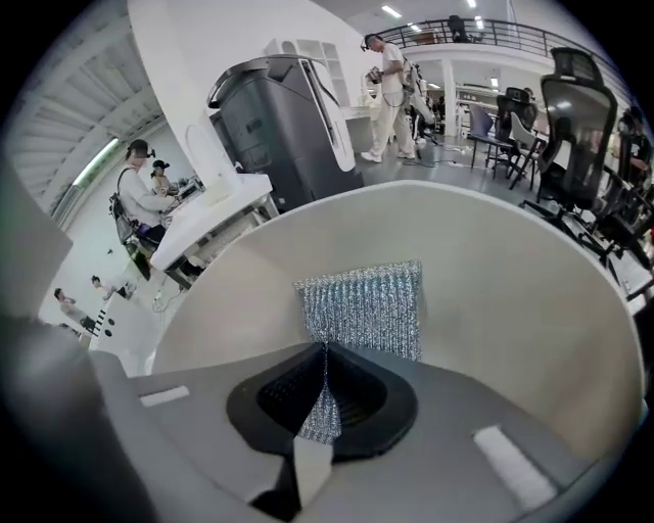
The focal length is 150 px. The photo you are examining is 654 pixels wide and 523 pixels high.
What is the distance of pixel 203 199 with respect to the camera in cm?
76.8

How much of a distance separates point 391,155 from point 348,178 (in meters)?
1.71

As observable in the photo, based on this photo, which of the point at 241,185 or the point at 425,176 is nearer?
the point at 241,185

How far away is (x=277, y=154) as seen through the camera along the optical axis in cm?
71.5

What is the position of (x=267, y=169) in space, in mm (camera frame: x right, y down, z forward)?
(-351, -585, 804)

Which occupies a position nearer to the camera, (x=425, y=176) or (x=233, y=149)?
(x=233, y=149)

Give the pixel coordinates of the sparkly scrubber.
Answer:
[363, 305]

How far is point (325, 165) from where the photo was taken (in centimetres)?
86.4

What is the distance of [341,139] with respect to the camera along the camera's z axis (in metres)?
0.86

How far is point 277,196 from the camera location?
0.94 m

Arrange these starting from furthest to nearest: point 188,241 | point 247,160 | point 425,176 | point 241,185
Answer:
point 425,176
point 247,160
point 241,185
point 188,241

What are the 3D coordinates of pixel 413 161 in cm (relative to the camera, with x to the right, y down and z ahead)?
(117.8, -141.2, 168.6)

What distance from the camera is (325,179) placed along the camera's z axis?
2.966ft

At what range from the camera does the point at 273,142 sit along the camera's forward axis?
66.4 cm

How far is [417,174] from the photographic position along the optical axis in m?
1.41

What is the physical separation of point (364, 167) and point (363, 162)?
0.22m

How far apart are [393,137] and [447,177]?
2.65 m

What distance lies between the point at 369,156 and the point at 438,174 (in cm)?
98.4
